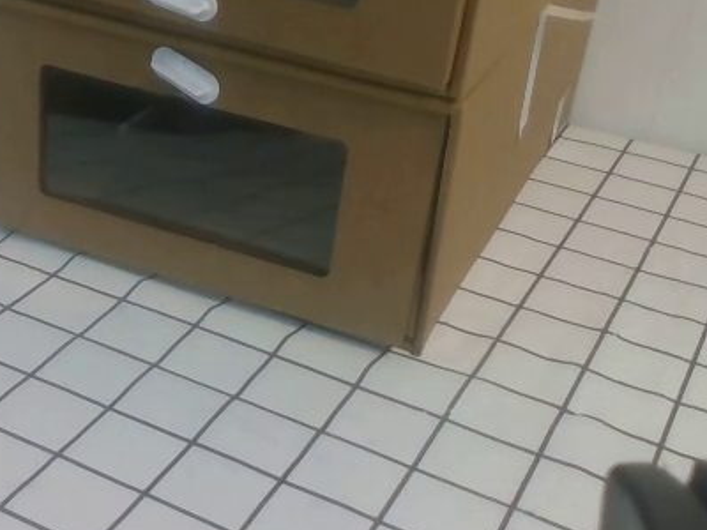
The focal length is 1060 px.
Could you check if the spot at column 119, row 502 is closer to the camera than 200 millimetres?
Answer: No
Depth reading at the spot at column 248, row 159? (in mm)
Answer: 552 millimetres
How far from the camera would you say the spot at column 177, row 449 is? (in mm)
Answer: 487 millimetres
From the spot at column 230, row 48, how far is the spot at column 319, row 255? (in mm)
Answer: 113 millimetres
which is nearer, the spot at column 448, row 359 or the spot at column 677, row 248
Answer: The spot at column 448, row 359
